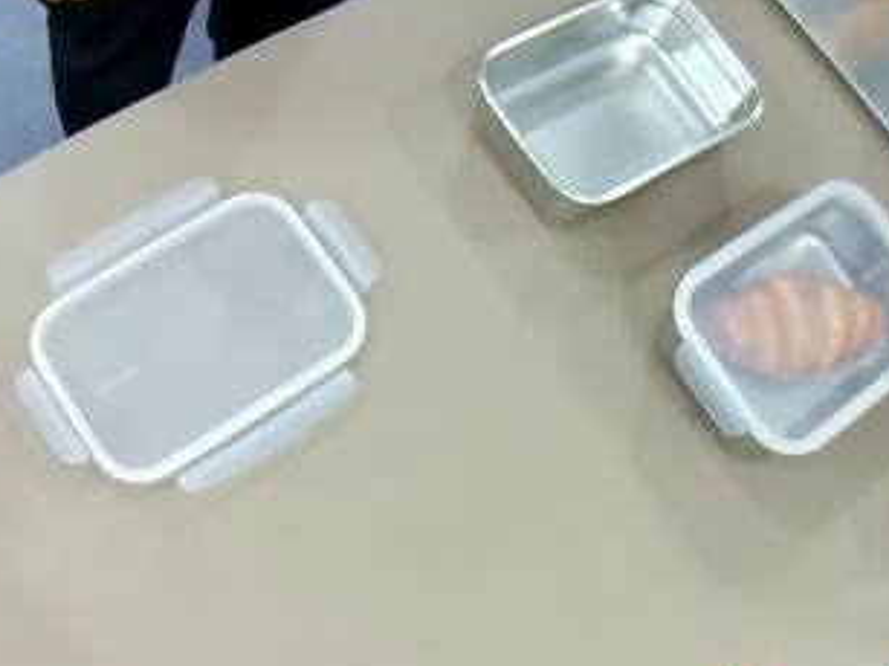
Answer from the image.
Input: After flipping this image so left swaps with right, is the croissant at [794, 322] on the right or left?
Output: left
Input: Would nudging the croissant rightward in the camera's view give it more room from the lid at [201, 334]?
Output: yes
